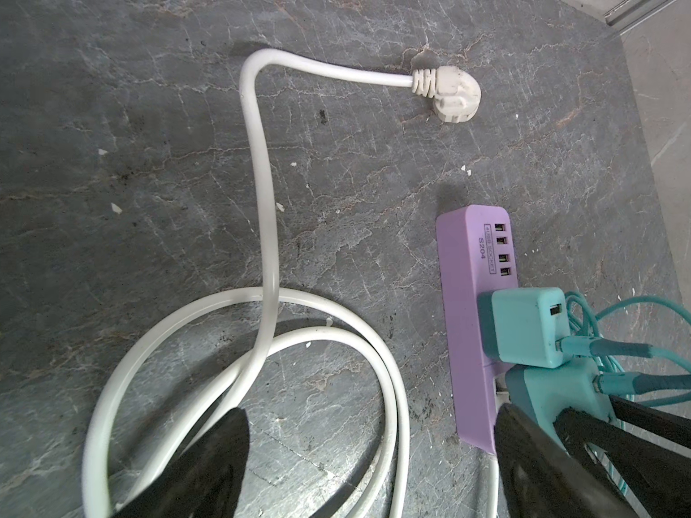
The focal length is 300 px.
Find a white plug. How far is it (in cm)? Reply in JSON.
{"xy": [447, 84], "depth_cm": 21.0}
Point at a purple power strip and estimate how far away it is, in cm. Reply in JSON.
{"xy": [474, 230], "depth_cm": 21.0}
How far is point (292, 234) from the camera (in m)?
0.17
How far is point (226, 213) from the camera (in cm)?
15.8
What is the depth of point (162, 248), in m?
0.14
